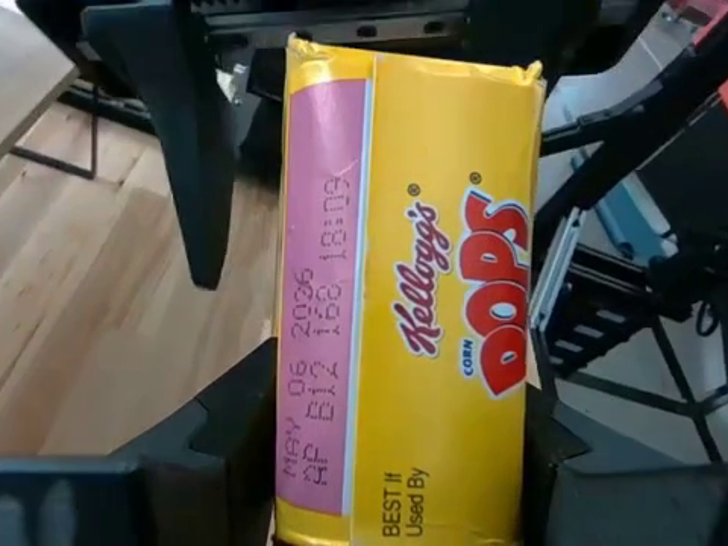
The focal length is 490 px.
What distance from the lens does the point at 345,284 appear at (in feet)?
0.225

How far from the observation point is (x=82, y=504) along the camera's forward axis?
0.033 m

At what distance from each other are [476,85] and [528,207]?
0.062ft

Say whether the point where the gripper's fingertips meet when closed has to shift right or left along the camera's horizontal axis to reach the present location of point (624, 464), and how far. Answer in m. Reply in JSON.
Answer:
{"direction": "right", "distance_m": 0.030}

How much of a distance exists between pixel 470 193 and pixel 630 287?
2.546 ft

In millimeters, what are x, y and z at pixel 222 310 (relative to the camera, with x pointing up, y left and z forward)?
(-36, 136, 460)

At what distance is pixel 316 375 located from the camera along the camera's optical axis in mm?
69

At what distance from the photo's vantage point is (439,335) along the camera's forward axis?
0.068m

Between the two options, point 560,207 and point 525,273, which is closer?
point 525,273

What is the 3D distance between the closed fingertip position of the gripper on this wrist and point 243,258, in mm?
421

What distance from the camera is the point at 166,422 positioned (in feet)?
0.211

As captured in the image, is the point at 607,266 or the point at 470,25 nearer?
the point at 470,25

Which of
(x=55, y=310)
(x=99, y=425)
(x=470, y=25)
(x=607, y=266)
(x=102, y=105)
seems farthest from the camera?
(x=607, y=266)

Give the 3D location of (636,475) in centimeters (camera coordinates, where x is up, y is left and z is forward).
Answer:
(-2.0, -2.6, 4.9)

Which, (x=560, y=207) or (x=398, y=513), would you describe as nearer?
(x=398, y=513)

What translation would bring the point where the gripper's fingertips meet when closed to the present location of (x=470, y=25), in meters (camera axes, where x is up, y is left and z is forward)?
(0.085, -0.027, 0.022)

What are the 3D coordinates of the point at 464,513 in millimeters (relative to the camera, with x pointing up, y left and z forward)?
(-33, -13, 67)

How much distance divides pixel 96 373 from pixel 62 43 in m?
0.295

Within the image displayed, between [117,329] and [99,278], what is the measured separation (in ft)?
0.187

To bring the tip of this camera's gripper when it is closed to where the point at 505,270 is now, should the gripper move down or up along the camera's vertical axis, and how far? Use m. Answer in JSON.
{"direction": "up", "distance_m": 0.020}

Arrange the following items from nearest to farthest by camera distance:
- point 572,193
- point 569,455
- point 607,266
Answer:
1. point 569,455
2. point 572,193
3. point 607,266

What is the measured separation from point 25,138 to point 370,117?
22.23 inches

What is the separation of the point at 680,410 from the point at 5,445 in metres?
2.429

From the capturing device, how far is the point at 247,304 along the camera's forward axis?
476 millimetres

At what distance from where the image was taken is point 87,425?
0.348 meters

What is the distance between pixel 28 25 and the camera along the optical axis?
36.7 centimetres

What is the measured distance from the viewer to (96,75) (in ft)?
0.558
